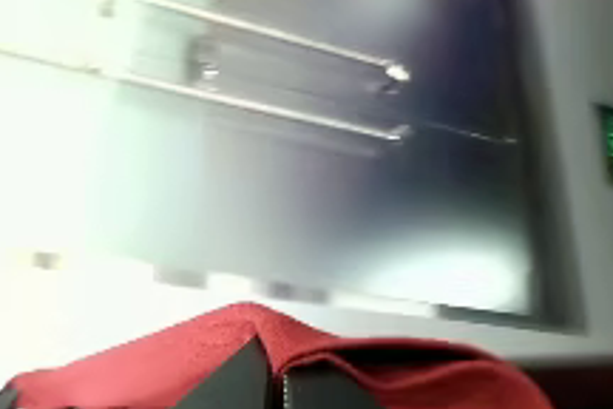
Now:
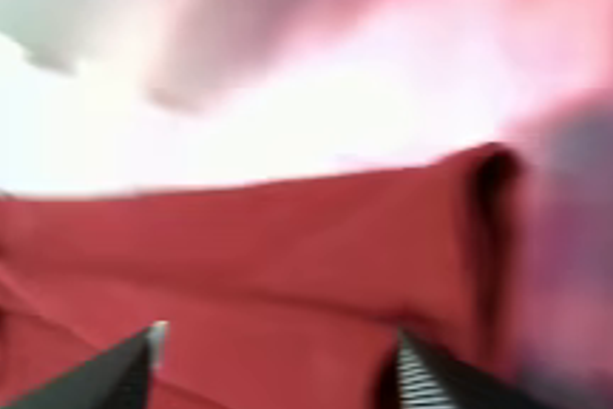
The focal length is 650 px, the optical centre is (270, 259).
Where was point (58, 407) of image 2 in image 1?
on the gripper
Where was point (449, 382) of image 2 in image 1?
on the gripper
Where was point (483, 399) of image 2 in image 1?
on the gripper
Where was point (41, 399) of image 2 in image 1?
on the gripper
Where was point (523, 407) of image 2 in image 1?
on the gripper
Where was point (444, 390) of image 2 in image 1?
on the gripper
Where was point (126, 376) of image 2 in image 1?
on the gripper
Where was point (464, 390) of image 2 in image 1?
on the gripper
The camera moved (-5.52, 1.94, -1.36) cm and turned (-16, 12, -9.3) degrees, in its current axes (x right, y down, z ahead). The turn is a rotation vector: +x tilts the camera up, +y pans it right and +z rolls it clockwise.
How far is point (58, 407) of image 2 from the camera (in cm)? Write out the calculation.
Match in image 1: it moves with the camera, so can't triangulate
Depth ≈ 15.3 cm
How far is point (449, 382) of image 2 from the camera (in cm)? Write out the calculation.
Match in image 1: it moves with the camera, so can't triangulate
Depth ≈ 15.6 cm
